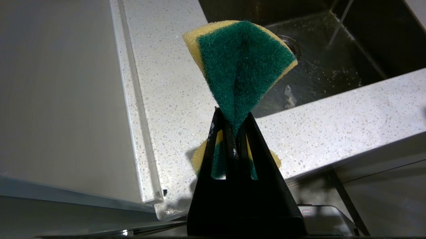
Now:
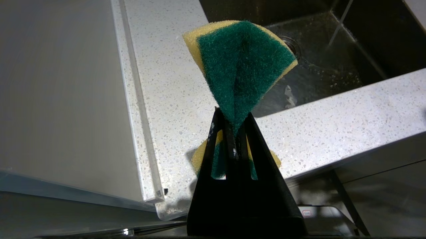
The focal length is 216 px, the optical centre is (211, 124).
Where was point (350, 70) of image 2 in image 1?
[350, 70]
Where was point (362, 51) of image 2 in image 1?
[362, 50]
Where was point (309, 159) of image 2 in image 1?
[308, 160]
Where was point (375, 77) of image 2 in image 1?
[375, 77]
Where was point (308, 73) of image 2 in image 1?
[307, 73]
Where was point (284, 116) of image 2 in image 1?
[284, 117]
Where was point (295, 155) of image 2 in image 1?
[294, 156]
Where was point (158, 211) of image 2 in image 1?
[157, 212]
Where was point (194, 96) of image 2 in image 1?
[193, 96]
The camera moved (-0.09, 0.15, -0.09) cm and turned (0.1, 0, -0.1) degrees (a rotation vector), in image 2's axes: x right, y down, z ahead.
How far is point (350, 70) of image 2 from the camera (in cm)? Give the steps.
Match in image 1: (350, 70)
Lens distortion: small
With the camera's turn undone = (350, 70) rotated by (-0.1, 0, 0.1) degrees = (350, 71)
Disparity in y = 71 − 70 = 1 px, too small to triangulate
Estimated depth ≈ 62.1 cm
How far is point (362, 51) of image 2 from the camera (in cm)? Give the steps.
Match in image 1: (362, 50)
Lens distortion: too large to triangulate
Estimated depth ≈ 64.6 cm
